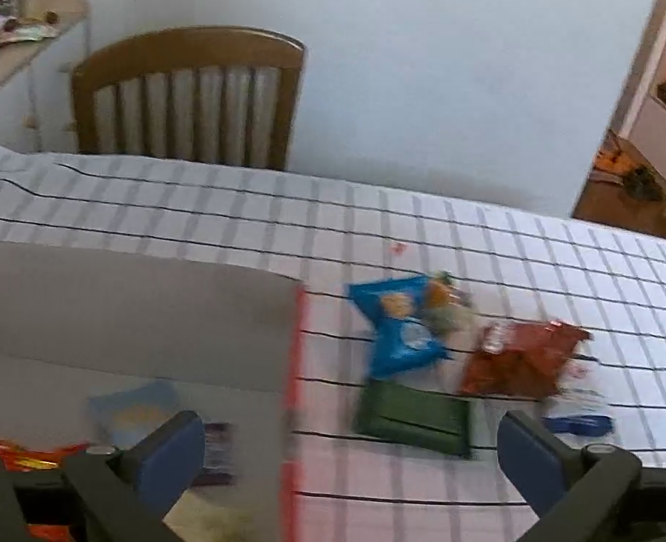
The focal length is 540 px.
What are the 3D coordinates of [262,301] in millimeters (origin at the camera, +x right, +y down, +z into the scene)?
(-43, 18, 331)

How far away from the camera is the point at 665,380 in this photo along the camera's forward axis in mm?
449

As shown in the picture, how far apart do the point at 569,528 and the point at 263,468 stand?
29.4cm

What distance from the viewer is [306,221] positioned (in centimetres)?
55.0

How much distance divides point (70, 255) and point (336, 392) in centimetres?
21.1

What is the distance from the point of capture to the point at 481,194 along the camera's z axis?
1383 mm

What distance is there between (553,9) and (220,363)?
111.1cm

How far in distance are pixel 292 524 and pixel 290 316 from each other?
14.5 cm

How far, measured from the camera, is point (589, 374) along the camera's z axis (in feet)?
1.37

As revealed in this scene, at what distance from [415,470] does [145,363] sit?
20.1cm

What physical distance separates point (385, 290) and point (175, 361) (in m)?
0.17

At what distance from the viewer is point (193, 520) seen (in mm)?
264

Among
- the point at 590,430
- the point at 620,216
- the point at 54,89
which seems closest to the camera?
the point at 590,430

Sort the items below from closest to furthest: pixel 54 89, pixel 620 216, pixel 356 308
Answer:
pixel 356 308 < pixel 54 89 < pixel 620 216

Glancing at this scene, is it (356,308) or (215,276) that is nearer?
(215,276)

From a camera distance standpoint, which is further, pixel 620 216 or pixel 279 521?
pixel 620 216

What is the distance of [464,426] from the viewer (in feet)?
1.23

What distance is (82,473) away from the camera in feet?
0.28

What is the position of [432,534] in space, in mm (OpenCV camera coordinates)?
(63, 168, 317)

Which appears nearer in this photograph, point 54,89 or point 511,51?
point 54,89

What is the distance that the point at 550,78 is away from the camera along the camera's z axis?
1173 mm

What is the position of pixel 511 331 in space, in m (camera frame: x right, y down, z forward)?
(0.136, 0.045, 0.399)

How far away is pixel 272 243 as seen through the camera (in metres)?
0.51
